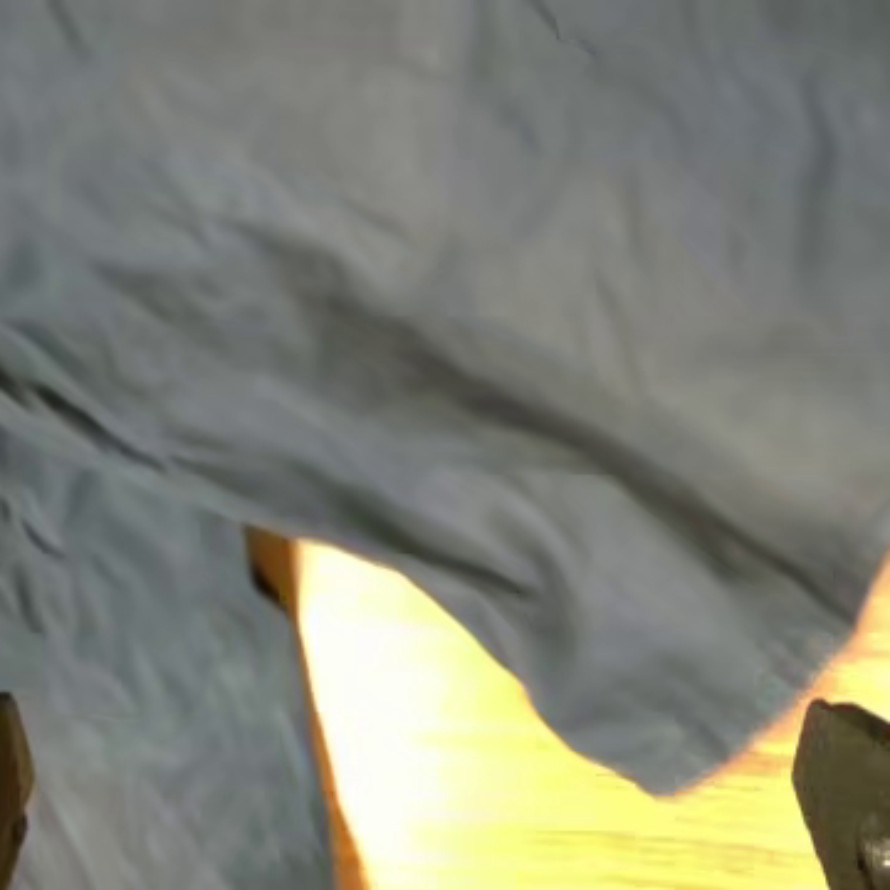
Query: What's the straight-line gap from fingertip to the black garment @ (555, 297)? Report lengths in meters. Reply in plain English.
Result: Roughly 0.165 m.
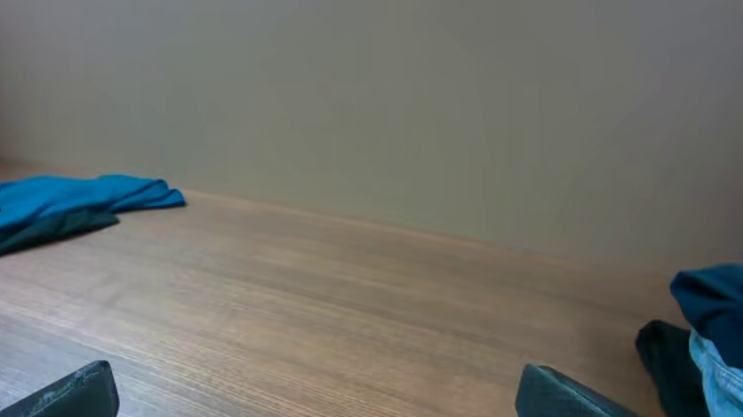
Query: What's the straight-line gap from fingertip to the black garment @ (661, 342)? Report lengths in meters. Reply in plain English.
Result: Roughly 0.416 m.
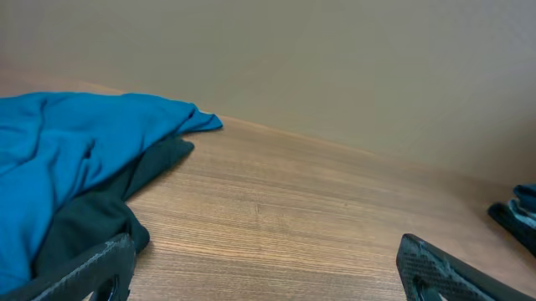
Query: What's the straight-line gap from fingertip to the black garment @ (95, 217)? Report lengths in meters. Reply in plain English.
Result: Roughly 0.221 m.
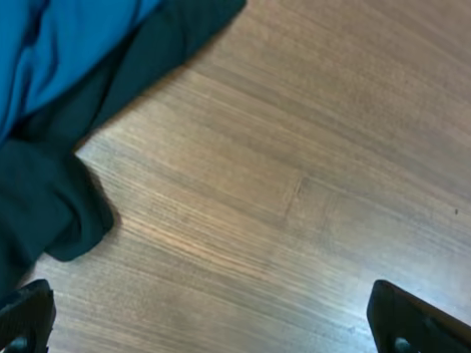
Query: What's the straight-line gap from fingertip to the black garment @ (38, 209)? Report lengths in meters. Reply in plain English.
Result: Roughly 0.142 m.
